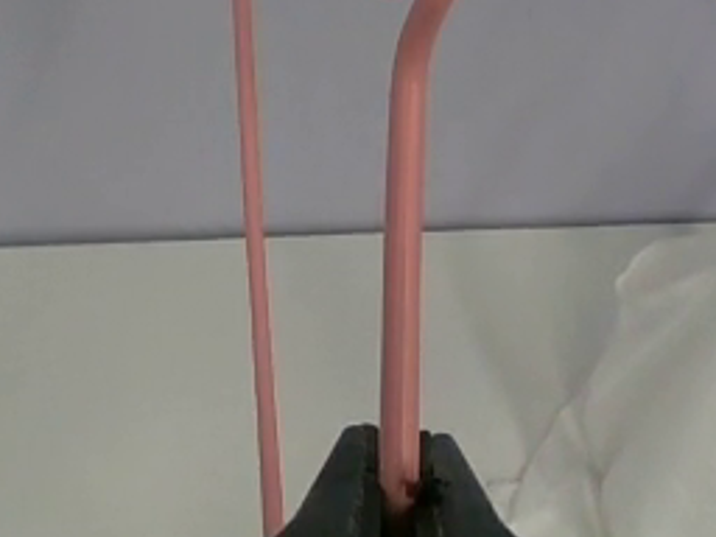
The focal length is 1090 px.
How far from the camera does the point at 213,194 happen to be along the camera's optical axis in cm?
62.0

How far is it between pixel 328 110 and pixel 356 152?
0.153 feet

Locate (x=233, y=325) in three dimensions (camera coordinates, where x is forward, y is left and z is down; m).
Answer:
(0.630, 0.071, 0.033)

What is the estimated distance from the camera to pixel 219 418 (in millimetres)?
601

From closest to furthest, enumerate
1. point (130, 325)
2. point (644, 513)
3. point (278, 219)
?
point (644, 513) < point (130, 325) < point (278, 219)

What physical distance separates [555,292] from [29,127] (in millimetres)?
336

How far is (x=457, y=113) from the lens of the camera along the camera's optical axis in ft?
1.936

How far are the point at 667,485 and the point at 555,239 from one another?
0.227 m

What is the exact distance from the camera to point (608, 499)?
572 millimetres

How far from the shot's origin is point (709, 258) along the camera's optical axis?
45.5 centimetres

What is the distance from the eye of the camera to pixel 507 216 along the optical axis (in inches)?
27.75

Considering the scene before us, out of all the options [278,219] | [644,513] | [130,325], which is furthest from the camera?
[278,219]

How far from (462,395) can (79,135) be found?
0.261 metres

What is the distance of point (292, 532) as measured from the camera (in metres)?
0.101

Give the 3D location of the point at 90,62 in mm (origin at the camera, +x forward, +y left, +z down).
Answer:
(500, 119, -92)

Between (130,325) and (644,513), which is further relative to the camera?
(130,325)

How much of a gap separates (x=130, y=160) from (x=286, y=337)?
135 millimetres

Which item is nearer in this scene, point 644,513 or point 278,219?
point 644,513

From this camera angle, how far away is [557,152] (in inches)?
25.40

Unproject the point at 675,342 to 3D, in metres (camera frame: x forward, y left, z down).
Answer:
(0.485, -0.144, 0.034)

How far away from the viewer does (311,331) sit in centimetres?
64.0

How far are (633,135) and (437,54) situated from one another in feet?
0.536
